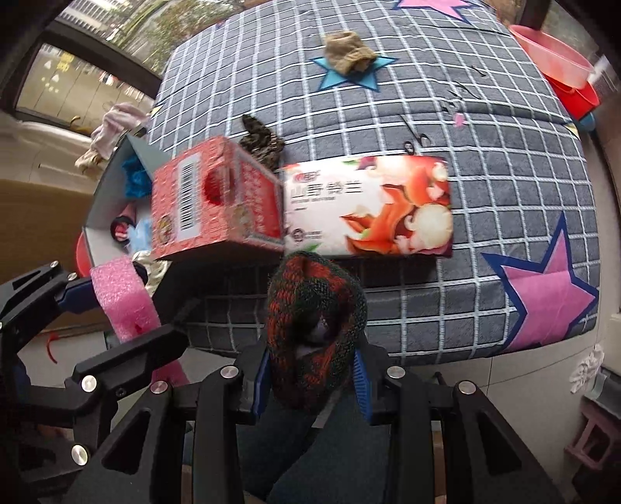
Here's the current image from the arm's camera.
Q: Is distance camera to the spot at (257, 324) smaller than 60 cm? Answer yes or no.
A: Yes
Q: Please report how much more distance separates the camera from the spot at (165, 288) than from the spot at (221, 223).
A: 8.6 cm
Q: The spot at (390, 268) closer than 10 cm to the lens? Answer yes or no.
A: No
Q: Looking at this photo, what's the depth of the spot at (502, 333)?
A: 20.0 cm
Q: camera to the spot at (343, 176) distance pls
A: 19.7 cm
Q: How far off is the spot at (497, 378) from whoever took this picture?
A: 63.4 cm
